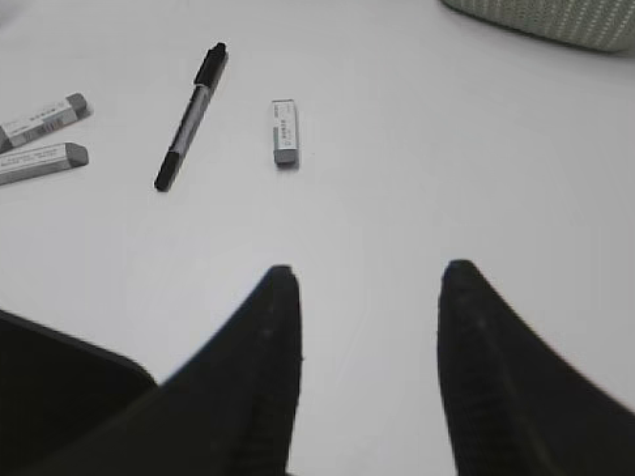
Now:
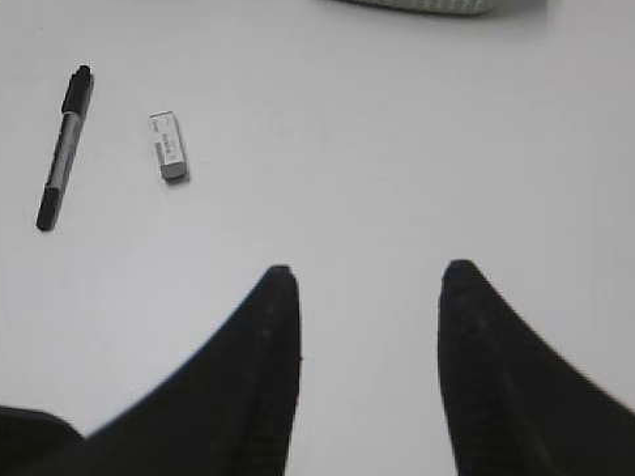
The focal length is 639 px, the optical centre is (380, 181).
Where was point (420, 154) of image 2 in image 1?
[526, 184]
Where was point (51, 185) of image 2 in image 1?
[174, 149]
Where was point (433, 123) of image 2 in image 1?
[545, 155]
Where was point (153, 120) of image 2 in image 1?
[275, 106]
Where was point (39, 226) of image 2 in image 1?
[157, 186]
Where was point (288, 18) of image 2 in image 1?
[417, 27]
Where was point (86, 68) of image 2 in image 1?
[223, 46]
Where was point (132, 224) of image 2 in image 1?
[240, 200]
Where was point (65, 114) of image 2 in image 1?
[197, 85]
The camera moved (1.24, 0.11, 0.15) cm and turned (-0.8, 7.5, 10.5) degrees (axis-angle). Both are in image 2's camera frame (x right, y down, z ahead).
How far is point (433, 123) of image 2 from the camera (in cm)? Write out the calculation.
Match in image 1: (545, 155)
Lens distortion: small
Corrected for the turn = (545, 155) rotated by (0.8, -7.5, -10.5) degrees = (451, 125)
Parallax in x = 451 - 433 = 18 px
Pixels from centre = 451 - 380 = 71 px
Depth = (focal length * move right - pixels from centre * move ahead) / parallax = (639 * 1.24 - 71 * 0.15) / 18 = (792.36 - 10.65) / 18 = 781.71 / 18 = 43.4 cm
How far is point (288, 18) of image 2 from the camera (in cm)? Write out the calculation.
Match in image 1: (417, 27)
Lens distortion: small
Corrected for the turn = (417, 27) rotated by (0.8, -7.5, -10.5) degrees = (304, 20)
Parallax in x = 304 - 288 = 16 px
Pixels from centre = 304 - 380 = -76 px
Depth = (focal length * move right - pixels from centre * move ahead) / parallax = (639 * 1.24 - (-76) * 0.15) / 16 = (792.36 - (-11.4)) / 16 = 803.76 / 16 = 50.2 cm
